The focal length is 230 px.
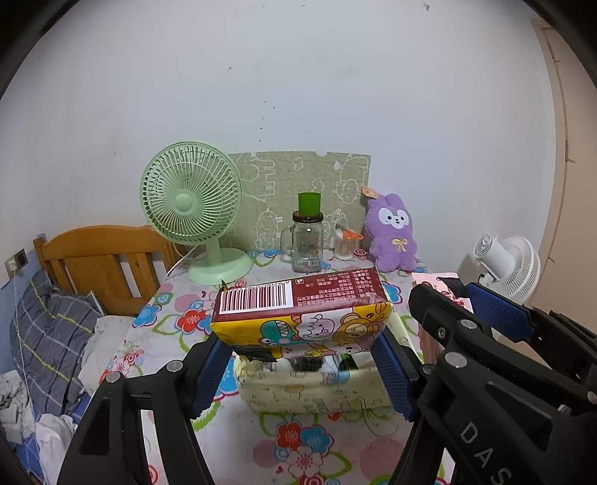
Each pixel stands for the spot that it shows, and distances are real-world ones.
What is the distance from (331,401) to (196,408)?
0.210 meters

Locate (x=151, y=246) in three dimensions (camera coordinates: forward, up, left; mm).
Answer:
(607, 44, 465)

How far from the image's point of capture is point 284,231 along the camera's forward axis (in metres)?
0.650

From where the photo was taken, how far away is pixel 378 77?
0.456 meters

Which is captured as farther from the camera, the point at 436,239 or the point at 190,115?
the point at 436,239

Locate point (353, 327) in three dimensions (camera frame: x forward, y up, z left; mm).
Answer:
(90, -27, -21)

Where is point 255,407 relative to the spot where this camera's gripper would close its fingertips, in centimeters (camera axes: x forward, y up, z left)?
(10.4, -14.4, 5.5)

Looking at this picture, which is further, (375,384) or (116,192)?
(116,192)

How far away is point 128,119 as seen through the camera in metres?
0.445

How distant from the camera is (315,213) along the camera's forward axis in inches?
19.92

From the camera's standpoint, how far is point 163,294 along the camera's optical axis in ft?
1.521

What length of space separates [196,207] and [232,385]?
30.6 centimetres

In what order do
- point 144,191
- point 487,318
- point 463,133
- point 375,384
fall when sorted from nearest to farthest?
point 487,318, point 375,384, point 144,191, point 463,133

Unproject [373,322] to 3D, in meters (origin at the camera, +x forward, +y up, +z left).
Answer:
(0.090, -0.025, -0.030)

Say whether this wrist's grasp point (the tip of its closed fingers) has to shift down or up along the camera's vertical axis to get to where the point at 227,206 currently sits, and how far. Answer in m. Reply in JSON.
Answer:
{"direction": "up", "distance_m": 0.138}

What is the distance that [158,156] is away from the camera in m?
0.333

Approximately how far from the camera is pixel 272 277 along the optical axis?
1.788 feet

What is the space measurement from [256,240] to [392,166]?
0.455m

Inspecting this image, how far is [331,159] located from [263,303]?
0.572m

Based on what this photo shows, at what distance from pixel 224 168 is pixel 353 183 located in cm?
36.9

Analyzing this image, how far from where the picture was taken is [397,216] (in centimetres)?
56.1

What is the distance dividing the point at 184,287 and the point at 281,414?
37.6 centimetres

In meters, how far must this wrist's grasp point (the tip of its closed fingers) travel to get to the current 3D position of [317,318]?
0.047

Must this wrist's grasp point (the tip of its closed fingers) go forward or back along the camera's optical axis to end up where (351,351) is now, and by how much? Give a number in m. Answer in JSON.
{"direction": "back", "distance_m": 0.020}

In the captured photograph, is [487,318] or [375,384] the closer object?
[487,318]

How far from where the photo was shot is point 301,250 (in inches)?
21.01

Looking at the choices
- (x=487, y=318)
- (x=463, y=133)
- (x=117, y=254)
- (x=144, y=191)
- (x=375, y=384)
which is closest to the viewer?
(x=487, y=318)
